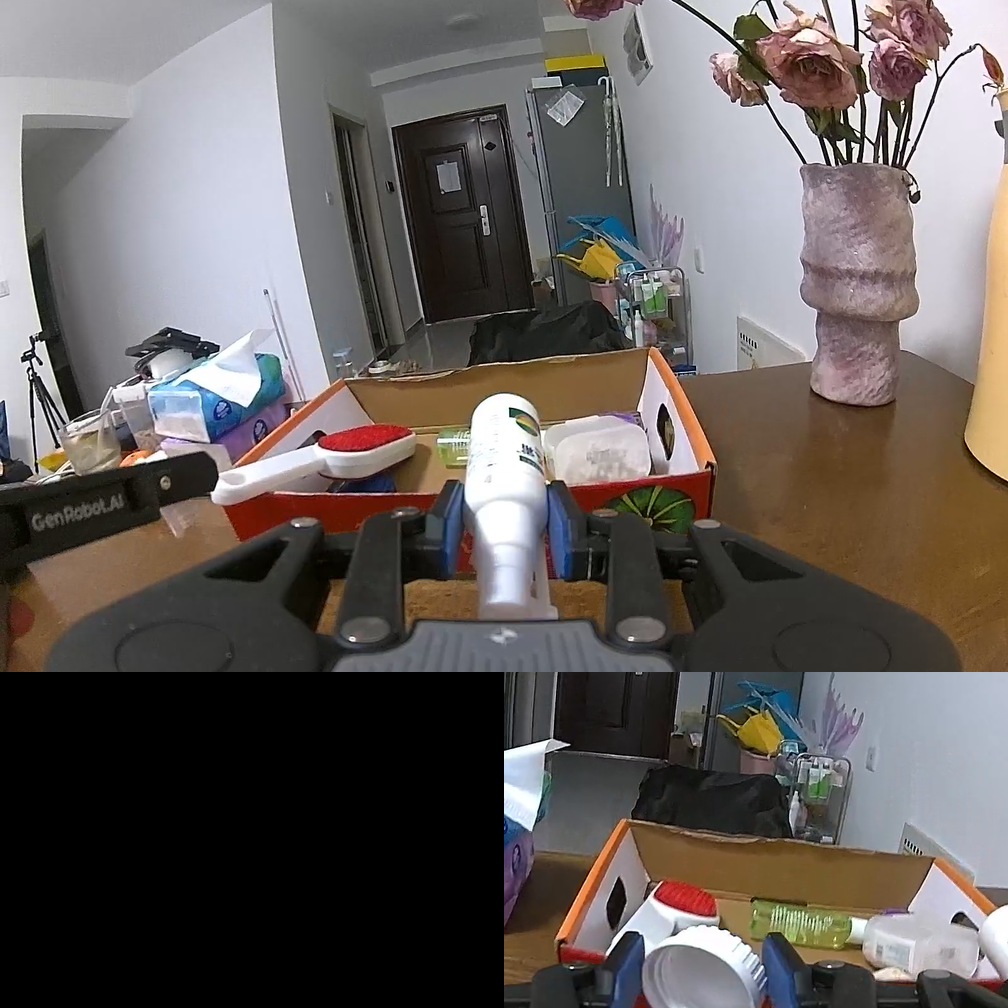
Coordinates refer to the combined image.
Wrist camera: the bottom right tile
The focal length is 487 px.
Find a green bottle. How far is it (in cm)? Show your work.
Location: (799, 921)
Endpoints: (806, 947), (812, 907)
Size in pixels = √((812 - 806)² + (947 - 907)²) = 40 px
Actual size ≈ 3.6 cm
Distance from the camera = focal length · actual size / size in pixels = 487 · 3.6 / 40 = 43.8 cm
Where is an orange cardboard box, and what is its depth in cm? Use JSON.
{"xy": [786, 857], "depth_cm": 48.7}
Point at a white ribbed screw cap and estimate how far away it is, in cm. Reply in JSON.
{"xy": [705, 986], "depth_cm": 15.3}
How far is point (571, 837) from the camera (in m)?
2.667
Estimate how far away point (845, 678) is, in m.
2.223
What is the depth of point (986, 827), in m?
1.098
